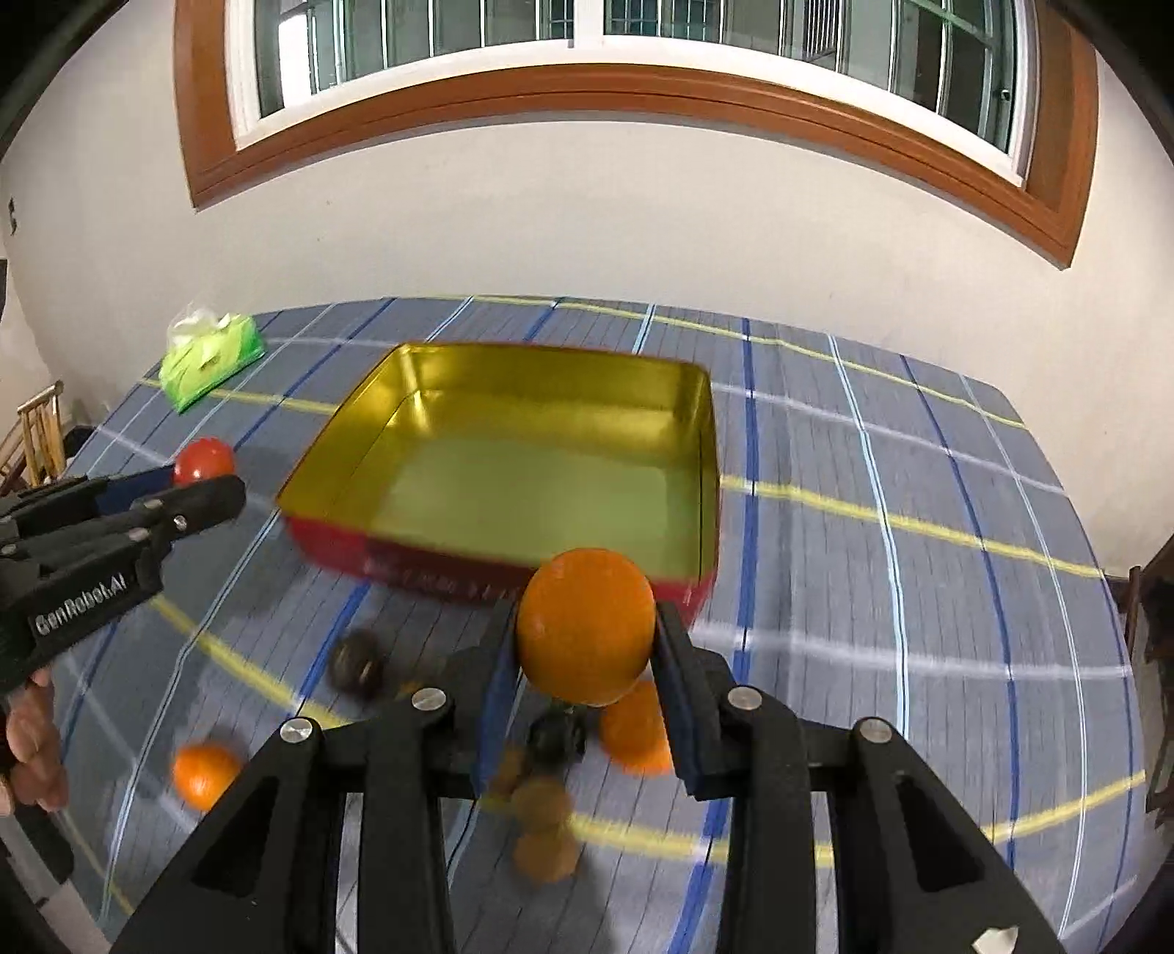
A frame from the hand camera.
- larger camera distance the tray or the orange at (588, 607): The tray.
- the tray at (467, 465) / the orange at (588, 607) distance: 21.5 cm.
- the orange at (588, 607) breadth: 3.2 cm.
